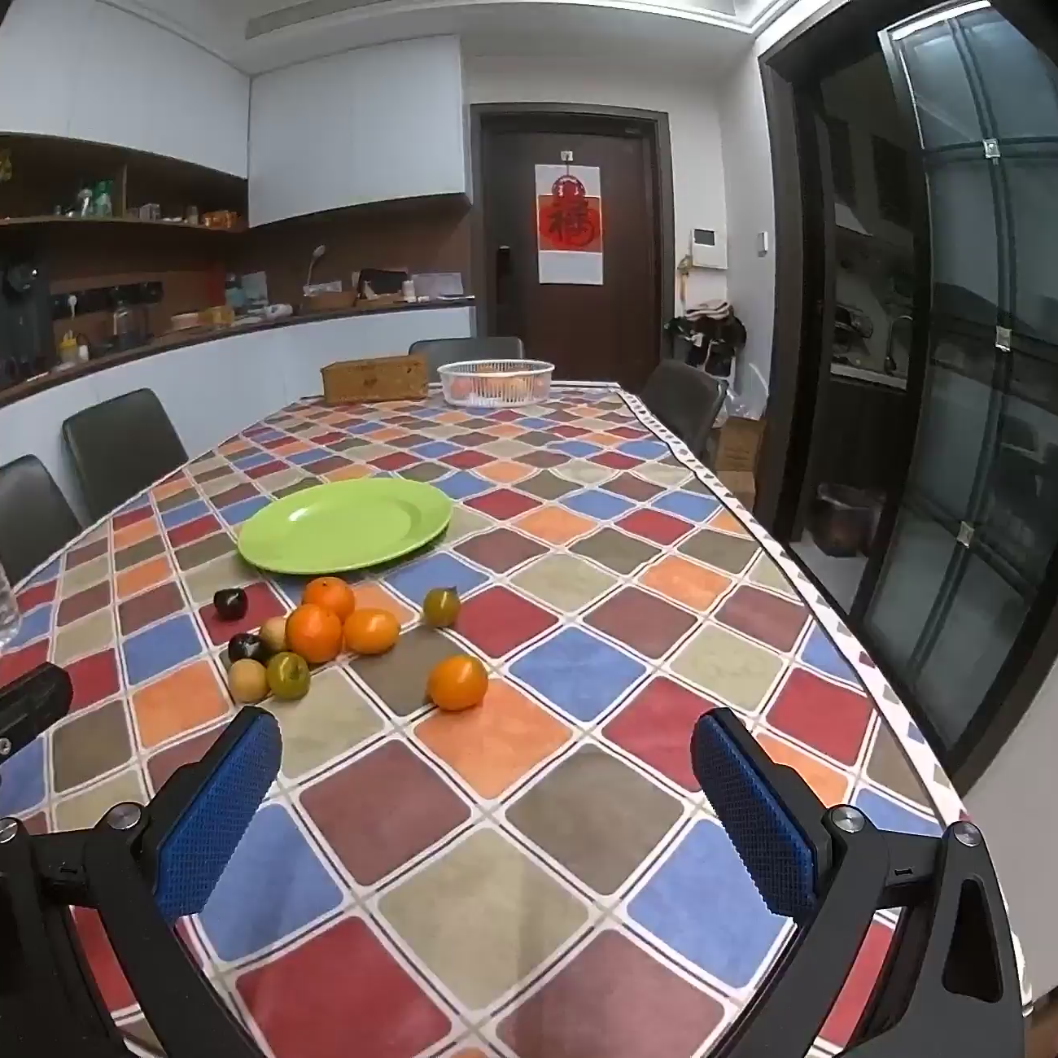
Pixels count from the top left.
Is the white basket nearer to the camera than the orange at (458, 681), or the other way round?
the orange
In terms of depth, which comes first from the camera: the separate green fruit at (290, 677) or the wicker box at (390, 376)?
The separate green fruit.
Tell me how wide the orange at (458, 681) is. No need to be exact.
Close to 0.03 meters.
